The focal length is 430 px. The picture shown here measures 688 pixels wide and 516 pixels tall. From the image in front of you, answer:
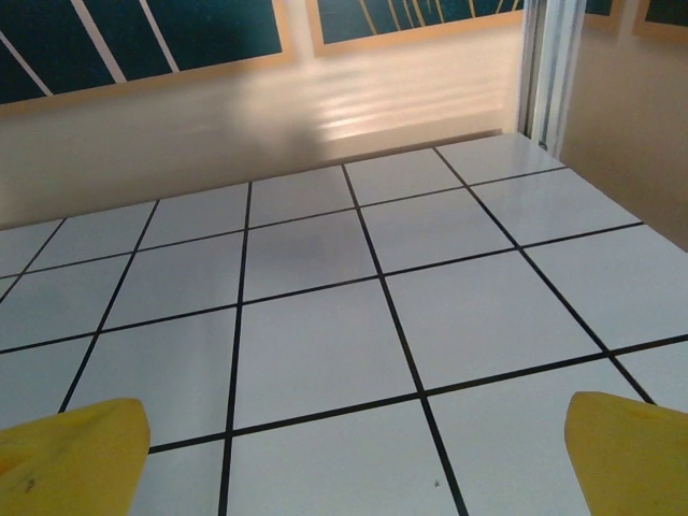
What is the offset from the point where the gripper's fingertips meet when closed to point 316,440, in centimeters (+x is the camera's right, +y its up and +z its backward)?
(-1.5, -5.2, -11.2)

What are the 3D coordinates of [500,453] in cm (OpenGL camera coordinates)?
(7.0, -8.5, -18.7)

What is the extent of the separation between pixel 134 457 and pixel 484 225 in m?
0.295

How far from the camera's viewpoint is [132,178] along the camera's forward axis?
1.544 feet

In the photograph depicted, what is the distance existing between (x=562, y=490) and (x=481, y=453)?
3.4 cm

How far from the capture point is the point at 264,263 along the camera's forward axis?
32.9cm

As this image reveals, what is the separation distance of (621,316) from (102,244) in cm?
41.3

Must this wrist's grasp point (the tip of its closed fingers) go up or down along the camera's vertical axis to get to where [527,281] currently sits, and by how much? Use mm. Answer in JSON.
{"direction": "up", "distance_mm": 22}

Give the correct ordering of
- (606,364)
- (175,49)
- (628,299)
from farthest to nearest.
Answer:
(175,49) → (628,299) → (606,364)

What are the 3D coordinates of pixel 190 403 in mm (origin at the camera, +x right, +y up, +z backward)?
(-84, -78, -232)

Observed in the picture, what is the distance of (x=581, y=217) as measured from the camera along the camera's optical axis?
321mm

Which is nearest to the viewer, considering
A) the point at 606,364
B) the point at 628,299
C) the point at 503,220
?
the point at 606,364

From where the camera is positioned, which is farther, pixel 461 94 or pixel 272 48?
pixel 461 94

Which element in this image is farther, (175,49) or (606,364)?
(175,49)

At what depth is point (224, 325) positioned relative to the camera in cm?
28.0

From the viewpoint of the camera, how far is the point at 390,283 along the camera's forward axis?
291 millimetres

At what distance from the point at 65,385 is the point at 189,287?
0.100 metres

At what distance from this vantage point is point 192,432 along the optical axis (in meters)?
0.218

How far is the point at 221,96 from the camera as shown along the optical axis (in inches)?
17.30

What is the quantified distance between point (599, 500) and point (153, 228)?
402 mm

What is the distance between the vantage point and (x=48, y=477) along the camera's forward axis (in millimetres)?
66

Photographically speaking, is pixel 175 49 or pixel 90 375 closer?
pixel 90 375

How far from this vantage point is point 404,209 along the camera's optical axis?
0.367 meters

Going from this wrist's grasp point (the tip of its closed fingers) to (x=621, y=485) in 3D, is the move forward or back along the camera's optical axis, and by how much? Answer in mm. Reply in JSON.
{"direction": "back", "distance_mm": 18}

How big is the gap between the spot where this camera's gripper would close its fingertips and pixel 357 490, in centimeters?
11.1

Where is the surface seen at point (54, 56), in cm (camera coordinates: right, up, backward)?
(-27.6, 19.6, -40.0)
